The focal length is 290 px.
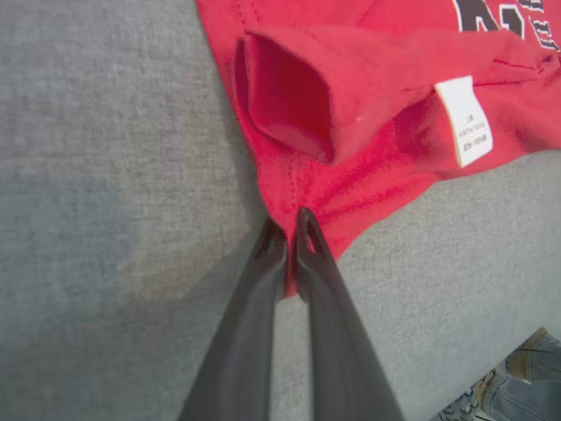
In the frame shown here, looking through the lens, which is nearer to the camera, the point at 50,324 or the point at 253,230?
the point at 50,324

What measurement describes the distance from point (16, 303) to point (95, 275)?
0.70 inches

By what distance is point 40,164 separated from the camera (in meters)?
0.068

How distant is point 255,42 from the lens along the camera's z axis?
84 mm

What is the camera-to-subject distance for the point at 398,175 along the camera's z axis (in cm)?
12.5

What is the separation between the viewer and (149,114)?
0.258 ft

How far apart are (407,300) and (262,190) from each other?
0.315ft

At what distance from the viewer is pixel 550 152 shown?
0.215 meters

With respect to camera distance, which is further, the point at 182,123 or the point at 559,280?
the point at 559,280

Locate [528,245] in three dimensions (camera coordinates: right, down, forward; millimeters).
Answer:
(183, 26, 204)

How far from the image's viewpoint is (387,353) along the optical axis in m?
0.138

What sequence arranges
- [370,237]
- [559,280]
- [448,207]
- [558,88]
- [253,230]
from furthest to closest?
[559,280], [558,88], [448,207], [370,237], [253,230]

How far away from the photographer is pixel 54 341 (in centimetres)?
7.2

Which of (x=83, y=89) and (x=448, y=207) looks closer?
(x=83, y=89)

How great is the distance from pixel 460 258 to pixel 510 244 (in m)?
0.062

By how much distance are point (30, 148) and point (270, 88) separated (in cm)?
6.6

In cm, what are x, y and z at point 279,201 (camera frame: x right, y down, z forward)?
(0.0, -0.3, 9.7)

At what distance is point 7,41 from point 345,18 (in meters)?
0.107

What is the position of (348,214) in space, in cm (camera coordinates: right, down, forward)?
(2.7, 0.1, 11.4)

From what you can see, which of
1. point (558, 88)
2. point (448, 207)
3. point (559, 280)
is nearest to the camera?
point (448, 207)

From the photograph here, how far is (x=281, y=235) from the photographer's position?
0.092 m

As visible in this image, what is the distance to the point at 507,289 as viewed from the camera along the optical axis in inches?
7.72

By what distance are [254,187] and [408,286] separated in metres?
0.093
